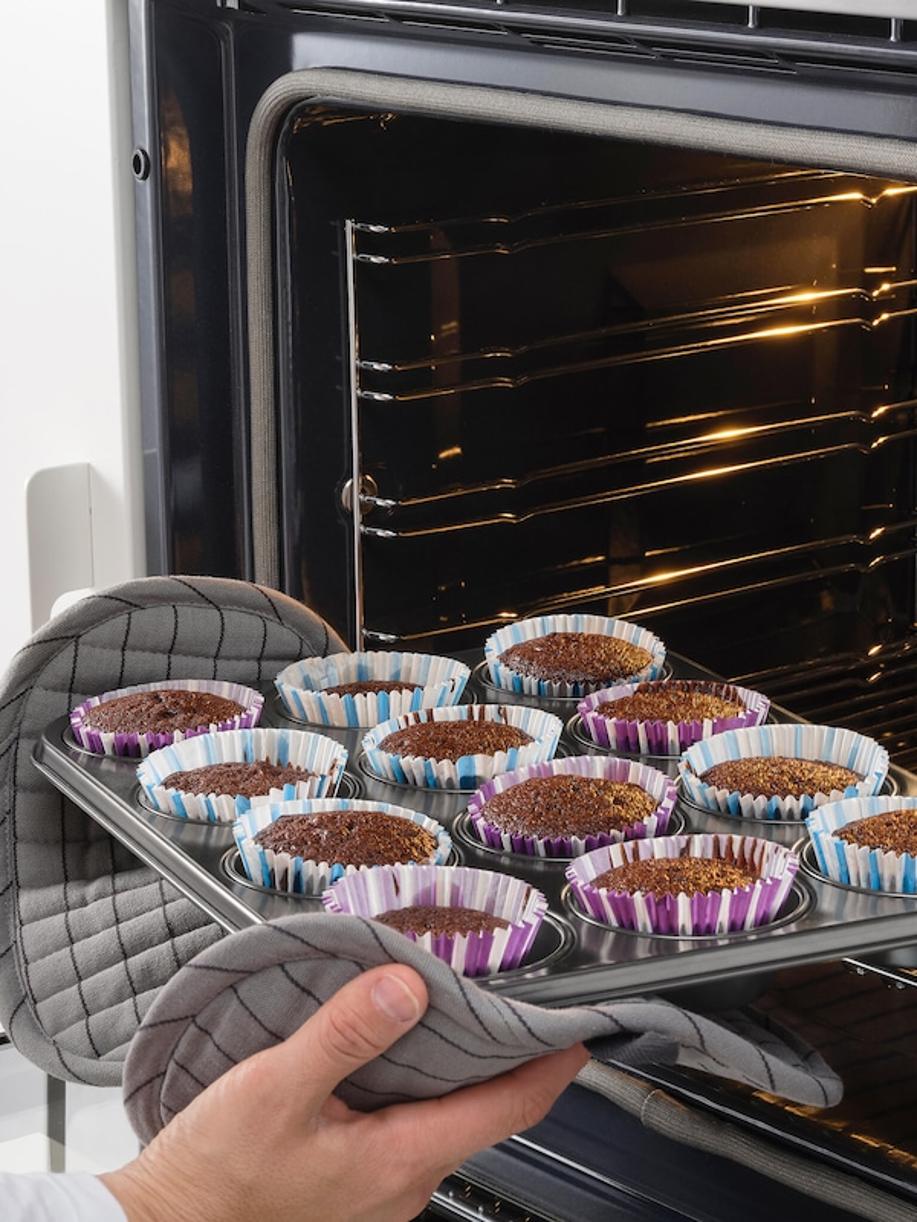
From where this photo was taken, how far away is the oven mitt at (430, 1053)? (Unit: metres)
0.9

How far is the surface at (231, 231) from where the picture was taken? (Unit: metres)
1.2

distance from camera to the muffin tin cup at (686, 906)? (Unit: metres)
0.9

